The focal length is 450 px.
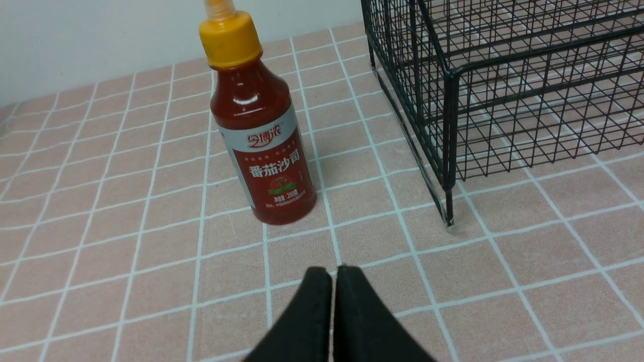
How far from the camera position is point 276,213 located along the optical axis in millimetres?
322

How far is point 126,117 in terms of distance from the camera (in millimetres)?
490

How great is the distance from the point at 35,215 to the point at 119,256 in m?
0.11

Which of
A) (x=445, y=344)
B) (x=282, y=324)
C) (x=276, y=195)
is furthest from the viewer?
(x=276, y=195)

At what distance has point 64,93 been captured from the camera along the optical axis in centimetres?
55.9

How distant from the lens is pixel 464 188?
0.33 meters

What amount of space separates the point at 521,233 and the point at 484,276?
0.04 m

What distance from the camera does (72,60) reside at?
0.55 metres

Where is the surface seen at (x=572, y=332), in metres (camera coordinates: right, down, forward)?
(0.130, 0.076, 0.238)

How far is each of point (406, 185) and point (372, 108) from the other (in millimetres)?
110

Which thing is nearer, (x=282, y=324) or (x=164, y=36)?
(x=282, y=324)

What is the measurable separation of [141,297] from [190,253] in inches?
1.72

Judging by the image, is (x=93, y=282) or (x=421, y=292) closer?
(x=421, y=292)

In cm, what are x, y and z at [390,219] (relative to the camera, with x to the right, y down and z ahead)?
(4.7, 2.3, 31.6)

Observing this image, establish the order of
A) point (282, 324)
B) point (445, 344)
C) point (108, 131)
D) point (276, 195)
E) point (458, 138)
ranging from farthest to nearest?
point (108, 131)
point (458, 138)
point (276, 195)
point (445, 344)
point (282, 324)

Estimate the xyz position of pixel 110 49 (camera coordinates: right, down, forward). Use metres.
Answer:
(-0.254, -0.163, 0.543)

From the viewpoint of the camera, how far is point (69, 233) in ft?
1.20

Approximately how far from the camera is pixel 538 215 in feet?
0.98

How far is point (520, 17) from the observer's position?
482 millimetres

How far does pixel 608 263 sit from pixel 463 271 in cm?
8.1

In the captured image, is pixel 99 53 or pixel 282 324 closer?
pixel 282 324

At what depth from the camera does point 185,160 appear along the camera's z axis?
412mm

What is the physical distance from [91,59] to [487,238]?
1.631 feet
